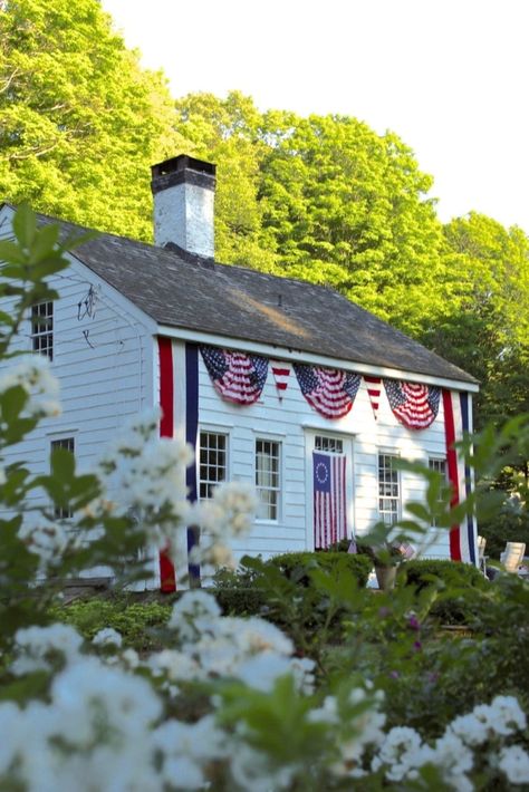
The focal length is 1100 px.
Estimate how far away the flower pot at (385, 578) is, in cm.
1414.5
